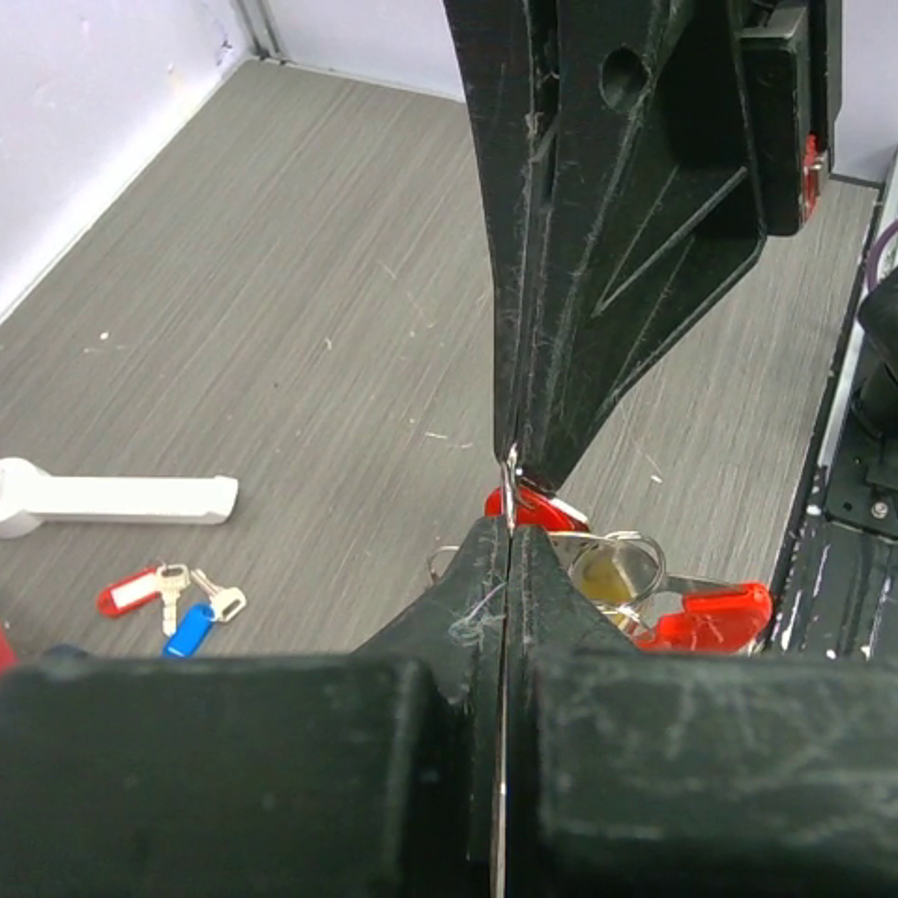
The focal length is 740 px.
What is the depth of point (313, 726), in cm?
3.2
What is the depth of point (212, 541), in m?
0.539
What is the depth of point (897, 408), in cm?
49.1
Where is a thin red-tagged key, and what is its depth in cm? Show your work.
Pixel: (137, 590)
Endpoints: (98, 608), (157, 581)
Apparent size = sqrt((157 - 98)^2 + (608 - 581)^2) = 65 px
Real size ≈ 4.3 cm
Distance from the camera = focal length * real size / apparent size = 740 * 4.3 / 65 = 49.0 cm
